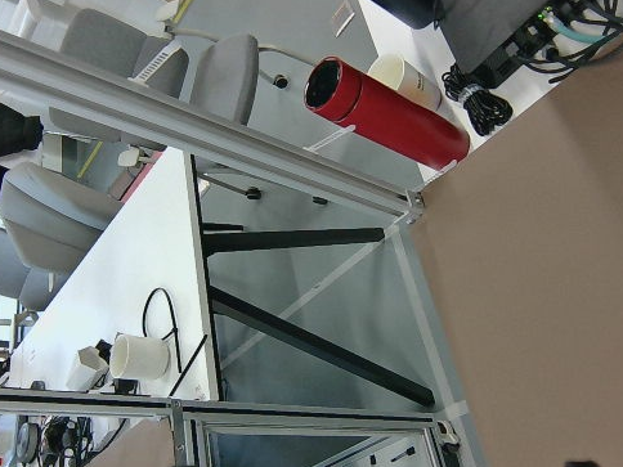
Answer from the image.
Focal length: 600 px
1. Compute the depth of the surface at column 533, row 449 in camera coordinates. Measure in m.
Approximately 0.523 metres.
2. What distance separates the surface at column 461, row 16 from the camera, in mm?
Depth: 733 millimetres.
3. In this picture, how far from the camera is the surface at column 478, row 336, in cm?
Depth: 60.3 centimetres.
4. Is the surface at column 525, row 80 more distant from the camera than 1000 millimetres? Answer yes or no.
no
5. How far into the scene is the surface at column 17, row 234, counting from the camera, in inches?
Its depth is about 87.6 inches.
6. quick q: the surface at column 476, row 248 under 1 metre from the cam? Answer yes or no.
yes
